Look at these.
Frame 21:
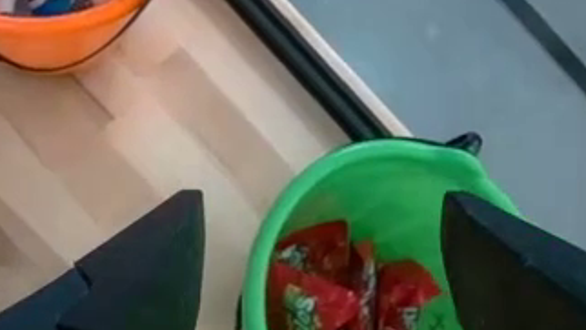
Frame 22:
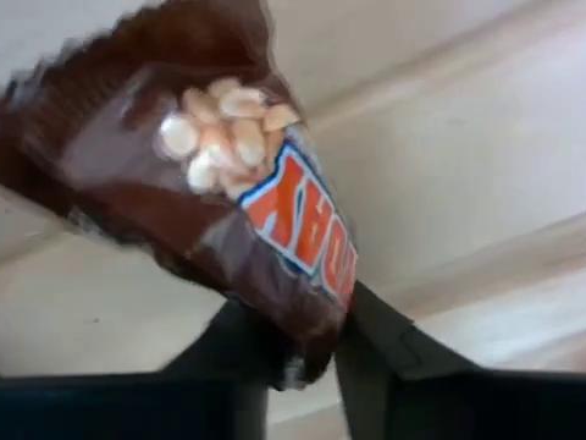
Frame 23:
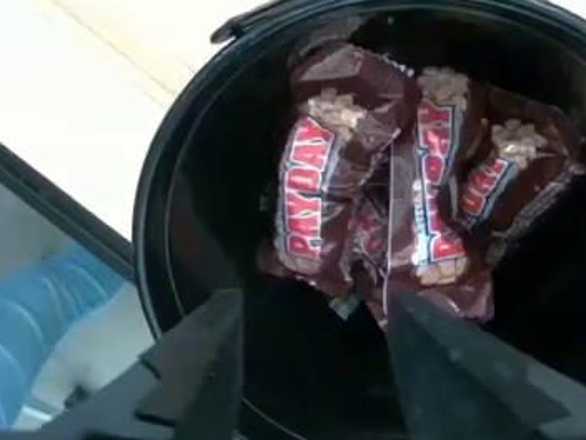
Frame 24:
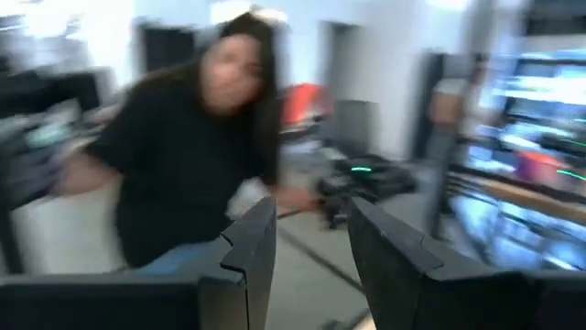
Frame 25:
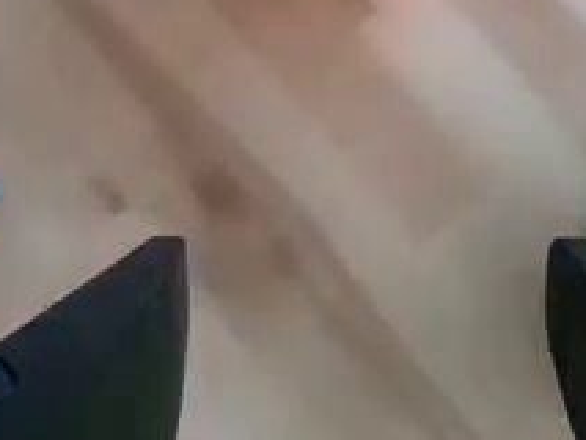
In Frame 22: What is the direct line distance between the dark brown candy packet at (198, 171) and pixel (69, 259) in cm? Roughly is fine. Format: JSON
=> {"result_cm": 7}
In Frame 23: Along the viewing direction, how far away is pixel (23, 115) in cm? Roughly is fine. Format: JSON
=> {"result_cm": 28}
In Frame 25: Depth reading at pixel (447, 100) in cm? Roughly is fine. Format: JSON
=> {"result_cm": 42}
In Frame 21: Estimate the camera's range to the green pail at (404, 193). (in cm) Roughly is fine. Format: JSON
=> {"result_cm": 37}
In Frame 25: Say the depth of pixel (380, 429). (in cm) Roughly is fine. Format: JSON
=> {"result_cm": 40}
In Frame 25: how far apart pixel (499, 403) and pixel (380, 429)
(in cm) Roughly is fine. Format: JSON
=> {"result_cm": 5}
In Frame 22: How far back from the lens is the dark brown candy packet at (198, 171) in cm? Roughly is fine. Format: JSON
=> {"result_cm": 6}
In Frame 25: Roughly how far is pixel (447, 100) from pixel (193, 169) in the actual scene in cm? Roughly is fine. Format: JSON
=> {"result_cm": 12}
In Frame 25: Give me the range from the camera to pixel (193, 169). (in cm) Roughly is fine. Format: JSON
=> {"result_cm": 41}
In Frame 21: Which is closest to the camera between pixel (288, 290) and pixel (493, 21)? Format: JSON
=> {"result": "pixel (288, 290)"}
